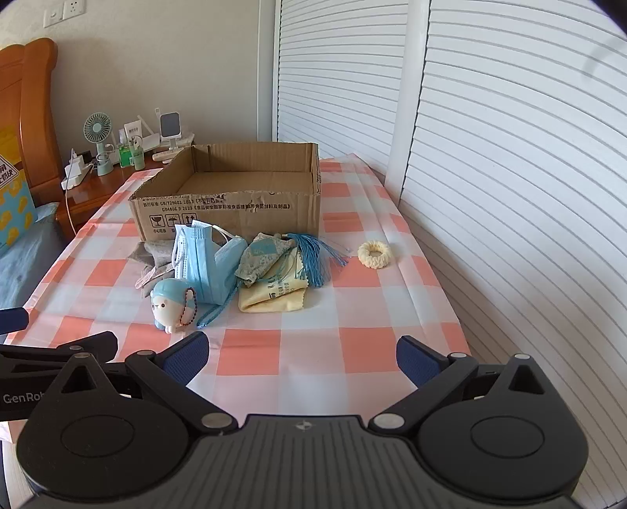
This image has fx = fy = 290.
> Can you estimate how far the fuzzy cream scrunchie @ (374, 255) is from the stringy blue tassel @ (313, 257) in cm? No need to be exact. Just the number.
8
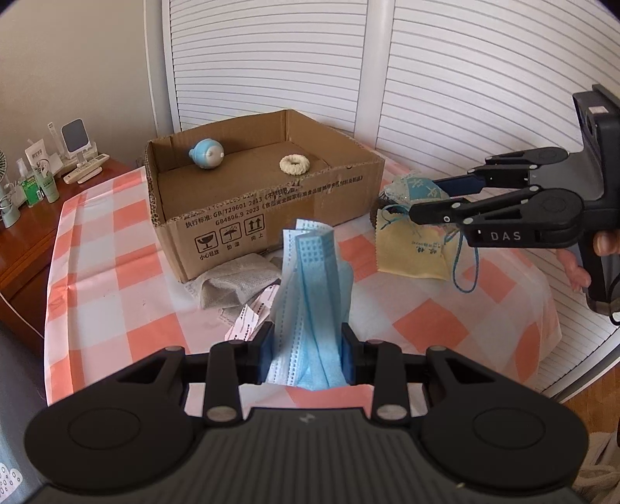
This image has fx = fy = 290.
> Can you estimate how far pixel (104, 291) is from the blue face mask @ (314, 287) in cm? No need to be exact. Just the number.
26
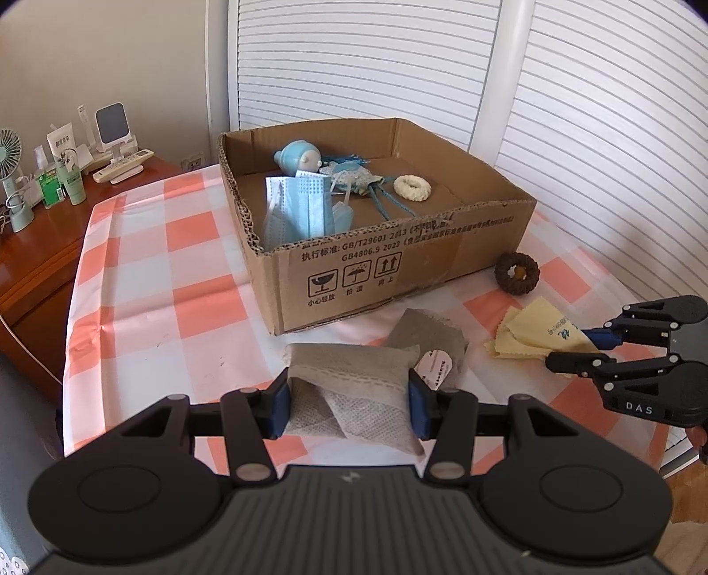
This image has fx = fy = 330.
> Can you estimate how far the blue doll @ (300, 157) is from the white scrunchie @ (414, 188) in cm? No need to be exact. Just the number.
13
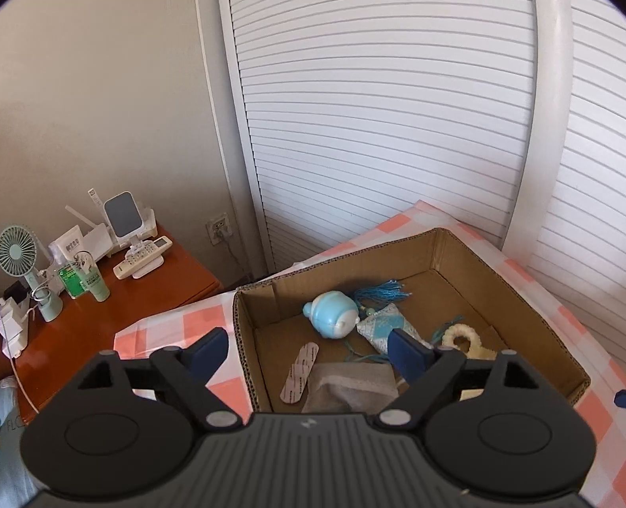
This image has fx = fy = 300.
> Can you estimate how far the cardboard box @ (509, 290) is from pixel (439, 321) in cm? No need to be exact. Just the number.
9
